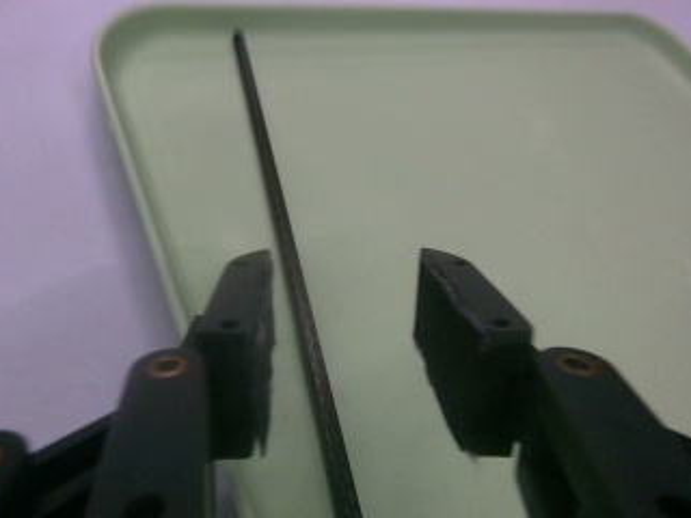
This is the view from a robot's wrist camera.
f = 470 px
Input: Tell me which of the surface at [603, 383] and the surface at [16, 178] sits nearer to the lens.
Output: Of the surface at [603, 383] and the surface at [16, 178], the camera is closer to the surface at [603, 383].
Input: Could you check which is nearer to the camera, the chopstick at [288, 260] or the surface at [463, 165]?
Output: Comparing the chopstick at [288, 260] and the surface at [463, 165], the smaller distance from the camera belongs to the chopstick at [288, 260].
Input: How far away does the surface at [461, 484] sit from the point where this was shot? (in inches)
Output: The distance between the lens and the surface at [461, 484] is 5.5 inches.
Input: Tell me if the surface at [592, 173] is beyond 20 inches from the camera.
Output: No
Input: please estimate depth for the surface at [372, 305]
(in inches)
Output: The range from the camera to the surface at [372, 305] is 6.2 inches.
Input: From this vantage point, how far off is the surface at [638, 434]? (in inches)
Output: From where the picture was taken, the surface at [638, 434] is about 2.4 inches away.
